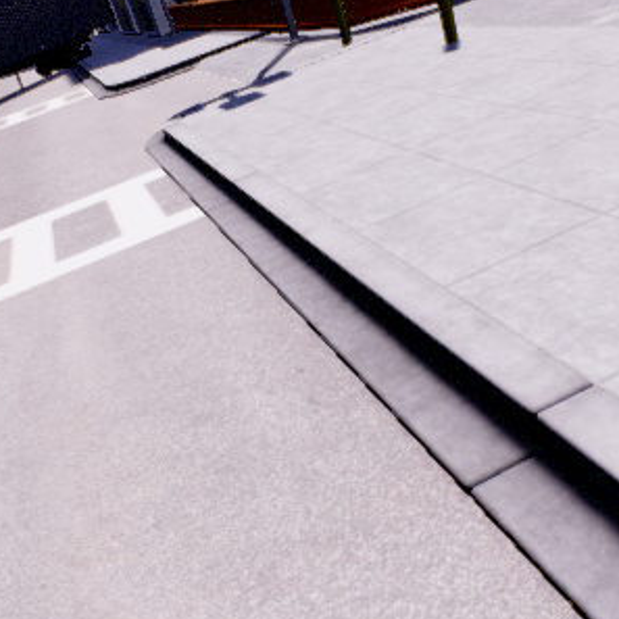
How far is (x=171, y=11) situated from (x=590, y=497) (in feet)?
104

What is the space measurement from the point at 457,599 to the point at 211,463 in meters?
1.58

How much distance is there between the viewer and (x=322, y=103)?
9.49 metres

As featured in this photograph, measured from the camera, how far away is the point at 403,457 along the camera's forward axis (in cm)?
363

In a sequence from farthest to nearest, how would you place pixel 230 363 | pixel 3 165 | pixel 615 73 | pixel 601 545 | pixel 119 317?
pixel 3 165 → pixel 615 73 → pixel 119 317 → pixel 230 363 → pixel 601 545

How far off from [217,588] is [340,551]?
593 millimetres

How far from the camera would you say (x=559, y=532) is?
9.74 ft

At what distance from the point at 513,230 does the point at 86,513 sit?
3.33 meters

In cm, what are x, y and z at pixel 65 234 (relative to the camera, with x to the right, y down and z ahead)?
(-321, -100, 840)

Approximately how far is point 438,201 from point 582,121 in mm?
1731

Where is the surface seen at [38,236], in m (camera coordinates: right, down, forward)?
(-3.69, -1.00, 8.65)

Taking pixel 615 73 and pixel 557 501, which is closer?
pixel 557 501

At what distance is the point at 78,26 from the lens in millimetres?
31103

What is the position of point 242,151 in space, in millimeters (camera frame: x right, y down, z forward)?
(-887, -2086, 8471)

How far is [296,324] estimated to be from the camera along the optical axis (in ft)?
16.4

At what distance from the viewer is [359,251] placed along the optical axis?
5091 mm

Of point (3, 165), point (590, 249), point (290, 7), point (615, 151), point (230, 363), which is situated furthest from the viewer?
point (290, 7)

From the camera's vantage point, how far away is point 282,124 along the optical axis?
910cm

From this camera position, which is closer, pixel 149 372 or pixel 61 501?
pixel 61 501

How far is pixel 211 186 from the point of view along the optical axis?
26.9 feet

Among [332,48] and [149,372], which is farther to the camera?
[332,48]

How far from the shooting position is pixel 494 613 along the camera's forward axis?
2.82m

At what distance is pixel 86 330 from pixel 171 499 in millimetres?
2550
